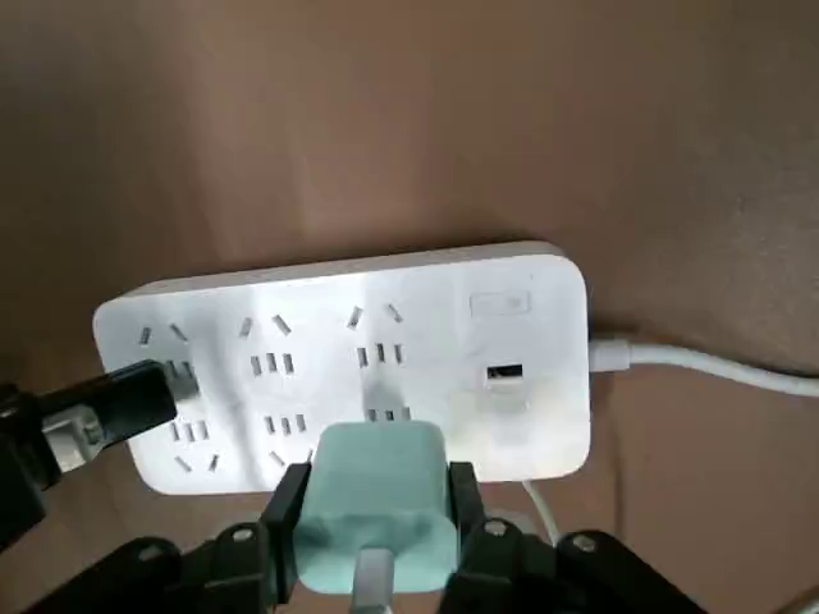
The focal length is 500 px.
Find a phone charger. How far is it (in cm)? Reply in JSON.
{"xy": [376, 511], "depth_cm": 12.1}
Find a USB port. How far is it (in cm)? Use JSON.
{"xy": [506, 372], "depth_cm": 17.7}
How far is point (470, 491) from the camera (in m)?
0.13
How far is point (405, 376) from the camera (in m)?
0.18
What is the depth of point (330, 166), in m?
0.19
